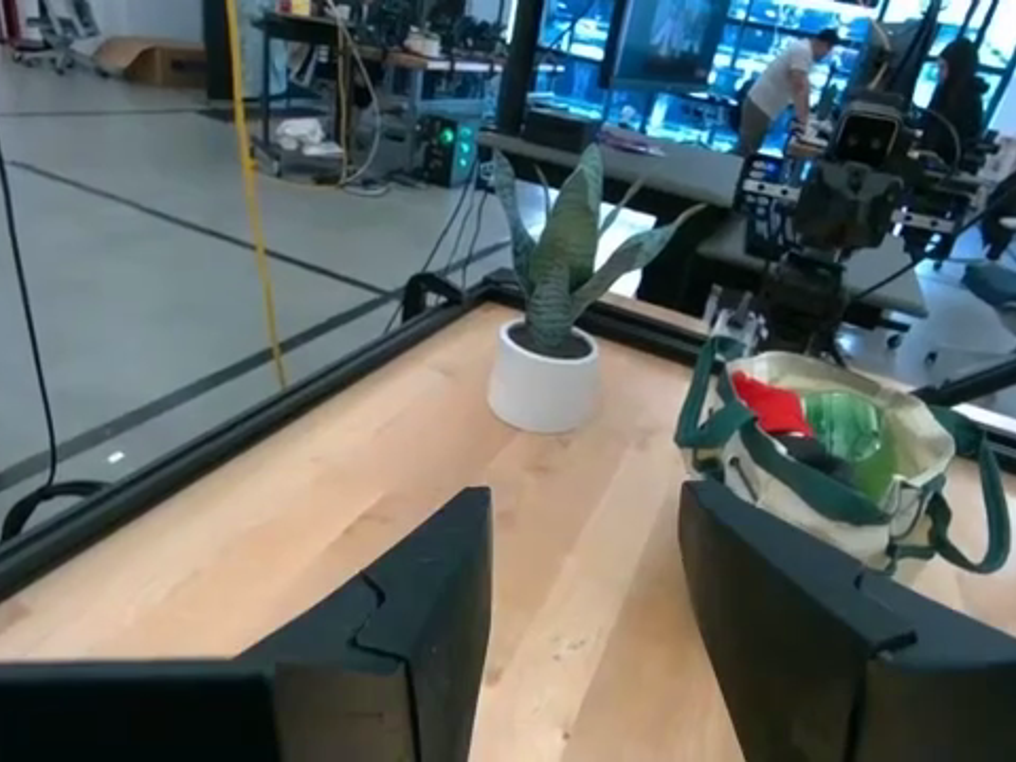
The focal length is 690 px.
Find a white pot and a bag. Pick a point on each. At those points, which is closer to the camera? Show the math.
White pot: at (542, 388), depth ≈ 60.6 cm
Bag: at (890, 528), depth ≈ 37.1 cm
Compare the depths: 37.1 < 60.6
Closer to the camera: bag
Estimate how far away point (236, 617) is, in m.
0.389
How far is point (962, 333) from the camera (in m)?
3.544
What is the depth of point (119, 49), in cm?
565.7
